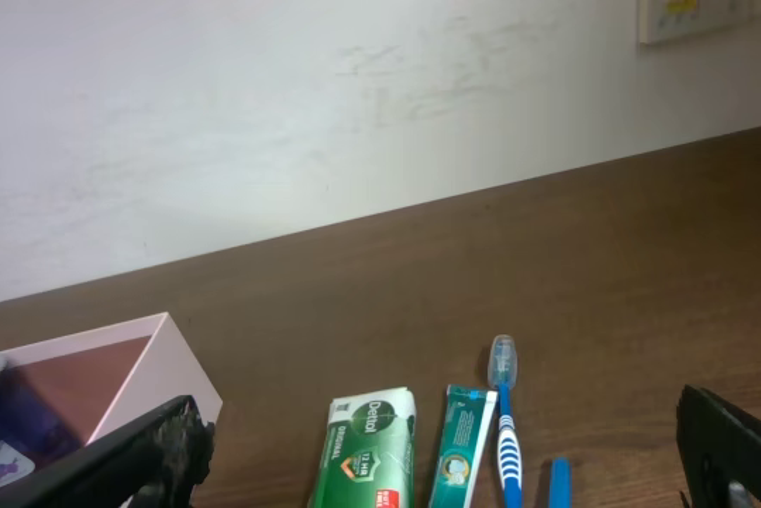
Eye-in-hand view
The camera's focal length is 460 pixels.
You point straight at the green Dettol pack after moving 3.1 centimeters to the left and 14.0 centimeters down.
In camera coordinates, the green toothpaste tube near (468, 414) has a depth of 29.0 centimeters.
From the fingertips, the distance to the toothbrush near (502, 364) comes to 22.6 centimeters.
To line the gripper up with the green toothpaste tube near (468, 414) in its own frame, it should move 2.9 centimeters to the right and 14.2 centimeters down.
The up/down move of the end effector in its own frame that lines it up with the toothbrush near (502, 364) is 12.7 centimeters down.
